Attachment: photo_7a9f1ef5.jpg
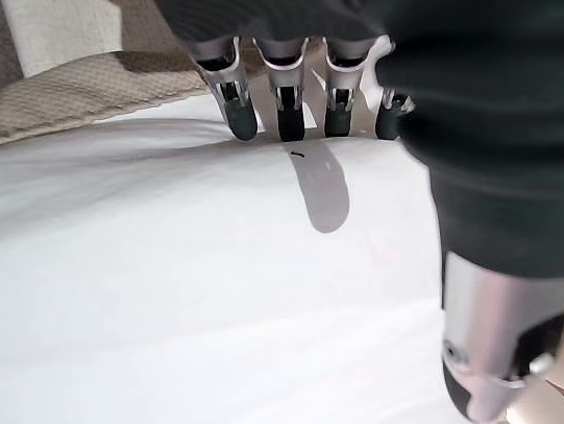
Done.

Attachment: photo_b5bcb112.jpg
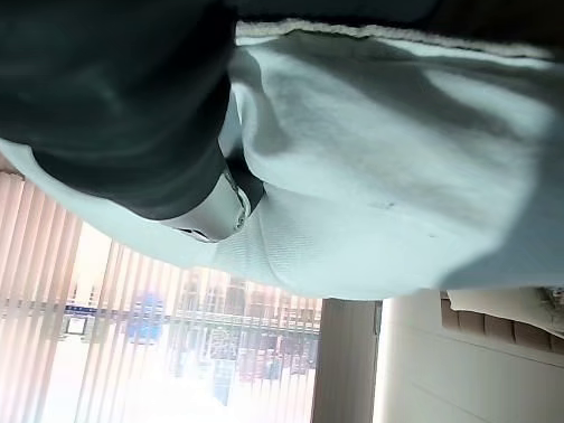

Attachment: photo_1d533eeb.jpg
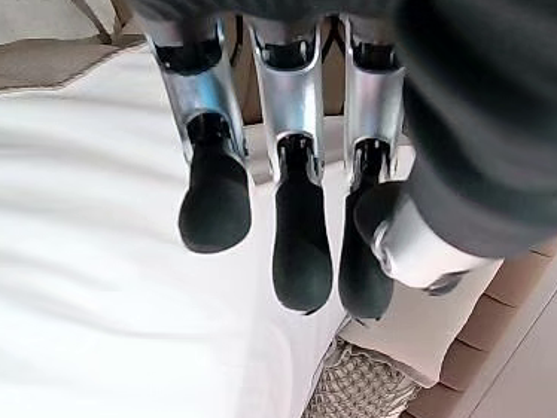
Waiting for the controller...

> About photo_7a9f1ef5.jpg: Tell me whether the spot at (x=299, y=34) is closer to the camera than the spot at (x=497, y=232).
no
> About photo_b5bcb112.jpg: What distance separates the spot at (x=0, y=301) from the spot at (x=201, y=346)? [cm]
roughly 98.3 cm
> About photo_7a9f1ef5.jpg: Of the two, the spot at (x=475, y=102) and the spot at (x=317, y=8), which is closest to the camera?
the spot at (x=475, y=102)
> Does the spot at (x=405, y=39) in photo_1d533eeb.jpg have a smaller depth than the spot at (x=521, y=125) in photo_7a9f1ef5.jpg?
no
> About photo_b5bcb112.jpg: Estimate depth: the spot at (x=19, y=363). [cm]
roughly 155.9 cm
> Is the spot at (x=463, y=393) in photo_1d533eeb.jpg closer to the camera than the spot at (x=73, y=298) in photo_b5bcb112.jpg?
yes
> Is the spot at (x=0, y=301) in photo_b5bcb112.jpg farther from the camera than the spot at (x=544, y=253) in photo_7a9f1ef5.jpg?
yes
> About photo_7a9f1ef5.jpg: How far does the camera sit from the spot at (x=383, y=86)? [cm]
roughly 7.9 cm
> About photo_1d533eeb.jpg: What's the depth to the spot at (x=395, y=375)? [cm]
roughly 119.0 cm
